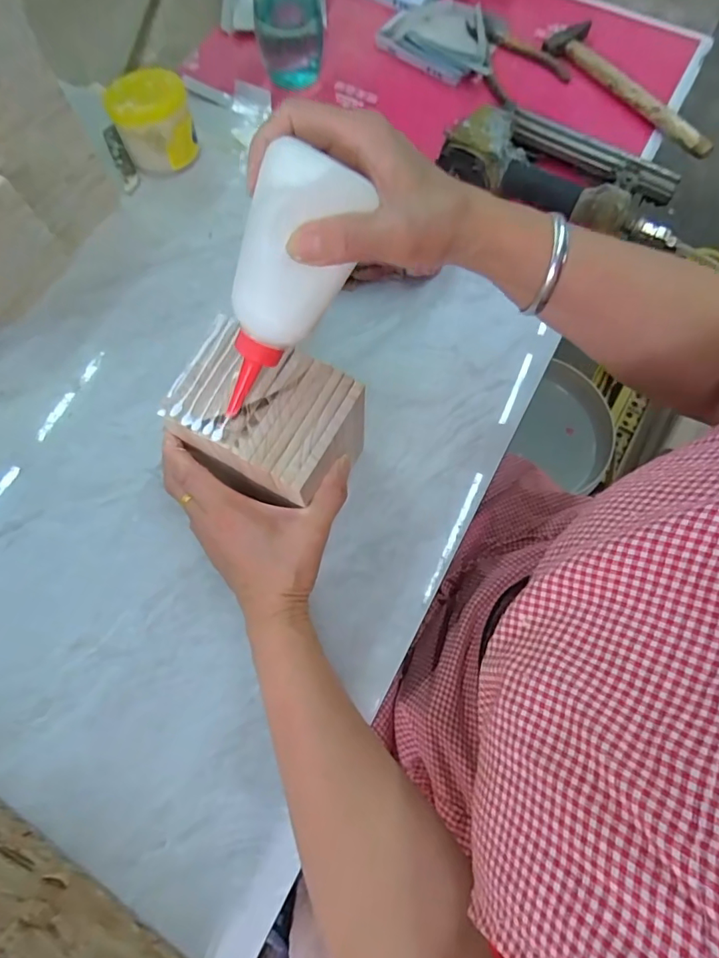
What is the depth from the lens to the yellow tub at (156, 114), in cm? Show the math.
Edge pixels: (135, 70), (170, 174)
Real span parallel to the image plane ~ 11.3 cm
Span in the image = sqrt((170 - 135)**2 + (174 - 70)**2) = 110 px
Focal length ~ 500 px
Depth = focal length * real span / span in the image = 500 * 11.3 / 110 = 51.4 cm
